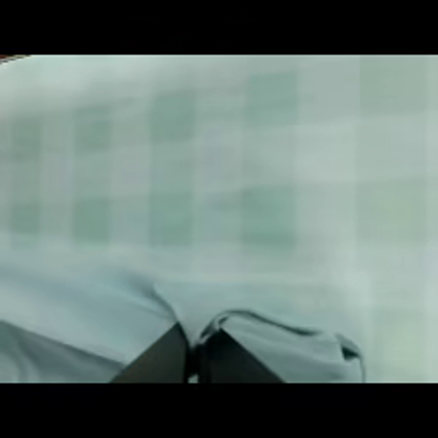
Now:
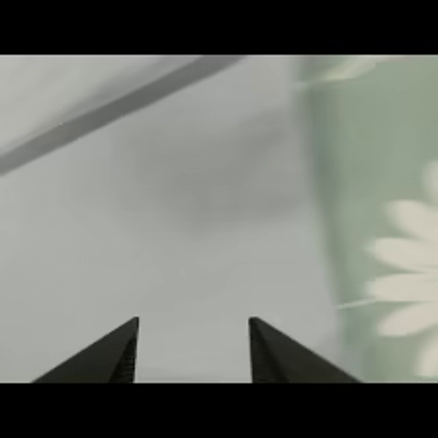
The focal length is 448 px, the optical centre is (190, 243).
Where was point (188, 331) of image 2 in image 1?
out of view
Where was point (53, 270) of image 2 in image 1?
out of view
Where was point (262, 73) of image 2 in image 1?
out of view
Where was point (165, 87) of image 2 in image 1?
out of view
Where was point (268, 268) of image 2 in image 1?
out of view
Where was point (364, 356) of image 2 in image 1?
out of view
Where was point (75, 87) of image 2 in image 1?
out of view
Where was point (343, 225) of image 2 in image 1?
out of view
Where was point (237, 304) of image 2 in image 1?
out of view
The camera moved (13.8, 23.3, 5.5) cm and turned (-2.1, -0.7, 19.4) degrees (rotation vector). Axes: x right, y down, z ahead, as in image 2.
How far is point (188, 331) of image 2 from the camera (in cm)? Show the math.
Same point in image 1: out of view, so can't triangulate
Depth ≈ 28.9 cm
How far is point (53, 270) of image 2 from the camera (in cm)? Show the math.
Same point in image 1: out of view, so can't triangulate
Depth ≈ 33.1 cm
